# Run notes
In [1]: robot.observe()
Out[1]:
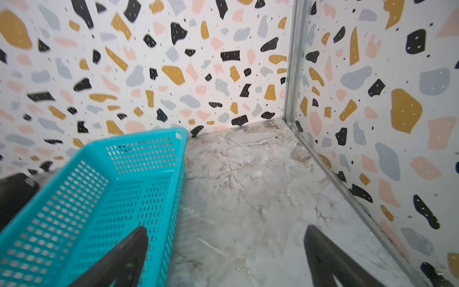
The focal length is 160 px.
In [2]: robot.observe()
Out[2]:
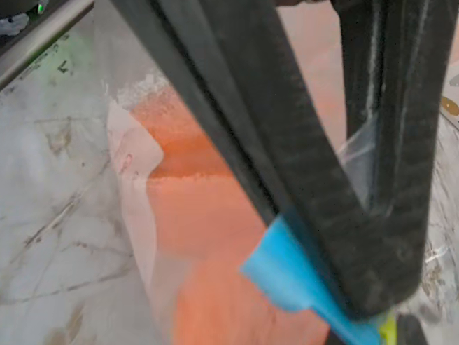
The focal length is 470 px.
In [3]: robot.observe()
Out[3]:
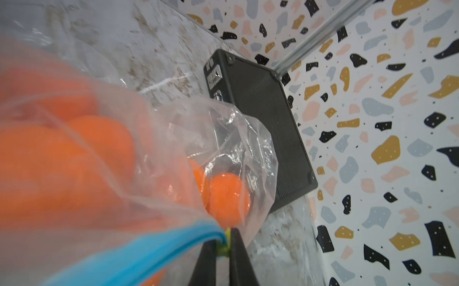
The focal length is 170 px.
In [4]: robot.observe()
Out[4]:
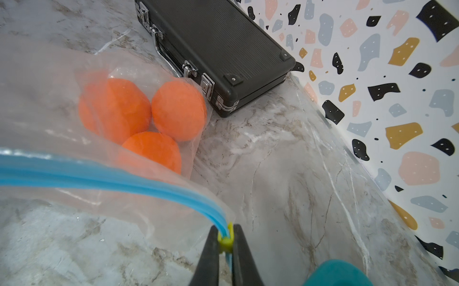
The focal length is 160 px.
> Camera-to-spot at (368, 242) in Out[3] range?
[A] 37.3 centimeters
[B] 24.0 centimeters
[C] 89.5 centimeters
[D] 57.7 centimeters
A
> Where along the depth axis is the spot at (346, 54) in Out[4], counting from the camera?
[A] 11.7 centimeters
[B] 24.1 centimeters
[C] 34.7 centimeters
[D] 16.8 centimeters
C
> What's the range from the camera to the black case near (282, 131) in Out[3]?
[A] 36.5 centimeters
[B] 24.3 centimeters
A
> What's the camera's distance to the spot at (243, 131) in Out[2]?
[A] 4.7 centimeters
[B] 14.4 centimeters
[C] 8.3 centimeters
C
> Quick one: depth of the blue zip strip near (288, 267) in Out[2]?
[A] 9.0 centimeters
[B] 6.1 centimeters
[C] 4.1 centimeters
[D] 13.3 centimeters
A
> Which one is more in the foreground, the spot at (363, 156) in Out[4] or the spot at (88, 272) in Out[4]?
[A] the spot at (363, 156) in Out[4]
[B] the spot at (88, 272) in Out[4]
B
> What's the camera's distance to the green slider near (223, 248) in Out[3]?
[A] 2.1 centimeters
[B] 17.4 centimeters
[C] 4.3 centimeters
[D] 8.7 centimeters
D
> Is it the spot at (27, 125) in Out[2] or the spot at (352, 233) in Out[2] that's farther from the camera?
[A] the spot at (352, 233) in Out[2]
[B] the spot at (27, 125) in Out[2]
B
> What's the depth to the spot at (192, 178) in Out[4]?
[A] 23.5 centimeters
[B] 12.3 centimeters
A
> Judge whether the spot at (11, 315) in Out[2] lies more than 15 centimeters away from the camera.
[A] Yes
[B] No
A
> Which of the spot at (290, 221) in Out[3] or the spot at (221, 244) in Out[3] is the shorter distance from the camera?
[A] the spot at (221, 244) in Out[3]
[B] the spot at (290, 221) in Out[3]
A
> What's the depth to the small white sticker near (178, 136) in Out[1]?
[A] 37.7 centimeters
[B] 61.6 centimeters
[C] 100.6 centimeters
A
